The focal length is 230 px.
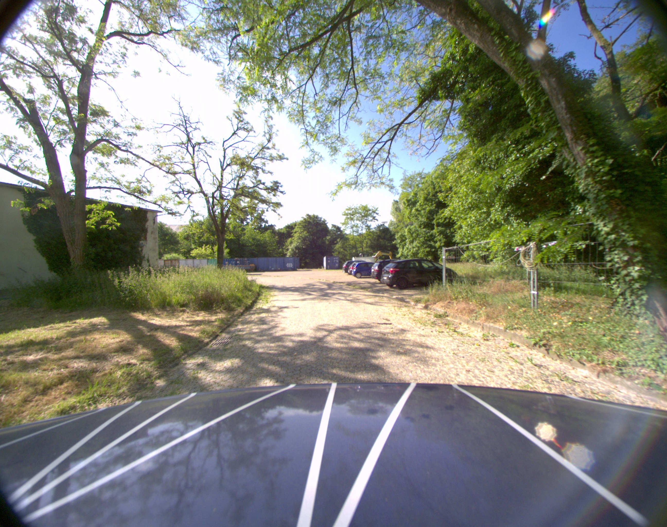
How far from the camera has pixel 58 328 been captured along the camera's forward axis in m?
5.95

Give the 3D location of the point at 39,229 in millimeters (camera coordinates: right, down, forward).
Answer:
(-13015, -1630, 10333)

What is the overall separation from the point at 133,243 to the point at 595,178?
2081 cm

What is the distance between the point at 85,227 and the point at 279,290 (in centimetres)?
904

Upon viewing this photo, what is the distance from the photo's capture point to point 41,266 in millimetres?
10450

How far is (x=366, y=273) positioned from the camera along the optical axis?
2140cm

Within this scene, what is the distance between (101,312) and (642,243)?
12.3m

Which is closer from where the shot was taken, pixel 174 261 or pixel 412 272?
pixel 412 272

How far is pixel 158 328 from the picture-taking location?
6.32 metres

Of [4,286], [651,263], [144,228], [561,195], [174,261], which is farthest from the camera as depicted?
[174,261]

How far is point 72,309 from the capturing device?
7.78 m

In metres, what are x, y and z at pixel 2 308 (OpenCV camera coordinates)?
(-11.07, 1.40, 7.80)

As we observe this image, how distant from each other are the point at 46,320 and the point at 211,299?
4.58 m

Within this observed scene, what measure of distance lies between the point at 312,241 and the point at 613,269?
5825 cm

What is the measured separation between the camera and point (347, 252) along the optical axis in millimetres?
71550

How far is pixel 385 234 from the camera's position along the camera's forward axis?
57.2m

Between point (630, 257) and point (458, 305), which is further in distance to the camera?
point (458, 305)

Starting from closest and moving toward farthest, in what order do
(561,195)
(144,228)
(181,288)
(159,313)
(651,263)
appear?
(651,263) → (561,195) → (159,313) → (181,288) → (144,228)

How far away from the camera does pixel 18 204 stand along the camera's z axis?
9651 millimetres

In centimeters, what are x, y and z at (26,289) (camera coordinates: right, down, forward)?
(-1076, 81, 818)

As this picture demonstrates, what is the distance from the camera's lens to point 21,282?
9710mm

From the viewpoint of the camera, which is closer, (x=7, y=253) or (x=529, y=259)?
(x=529, y=259)

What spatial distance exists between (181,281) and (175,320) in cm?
209
